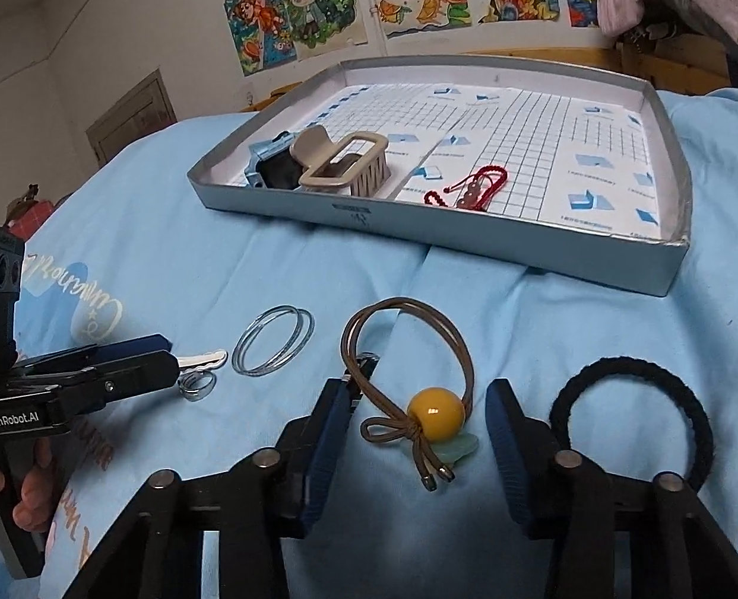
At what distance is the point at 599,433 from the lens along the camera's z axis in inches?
3.49

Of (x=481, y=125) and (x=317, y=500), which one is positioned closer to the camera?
(x=317, y=500)

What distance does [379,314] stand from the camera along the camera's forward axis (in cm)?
16.6

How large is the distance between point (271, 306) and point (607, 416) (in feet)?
0.550

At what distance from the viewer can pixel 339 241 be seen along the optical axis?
21.4 cm

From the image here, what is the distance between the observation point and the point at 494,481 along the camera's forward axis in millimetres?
95

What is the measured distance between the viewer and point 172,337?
20.3 cm

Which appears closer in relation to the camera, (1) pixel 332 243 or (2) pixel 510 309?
(2) pixel 510 309

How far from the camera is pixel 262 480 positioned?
0.071 metres

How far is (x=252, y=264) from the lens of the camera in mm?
230

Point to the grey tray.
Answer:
(530,260)

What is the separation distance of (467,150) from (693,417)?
215mm

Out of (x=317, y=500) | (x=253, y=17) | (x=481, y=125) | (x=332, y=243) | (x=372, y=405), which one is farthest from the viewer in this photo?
(x=253, y=17)

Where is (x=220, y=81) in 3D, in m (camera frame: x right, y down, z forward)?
(-0.604, -0.833, 1.153)

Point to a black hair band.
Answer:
[634,423]

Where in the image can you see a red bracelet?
(471,189)

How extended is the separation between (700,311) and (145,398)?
26.6 centimetres

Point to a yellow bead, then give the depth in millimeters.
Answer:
[437,414], 106 millimeters

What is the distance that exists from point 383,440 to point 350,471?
0.62 inches

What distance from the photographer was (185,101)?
1265 mm

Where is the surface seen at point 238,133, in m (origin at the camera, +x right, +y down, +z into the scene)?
(-0.129, -0.157, 0.312)
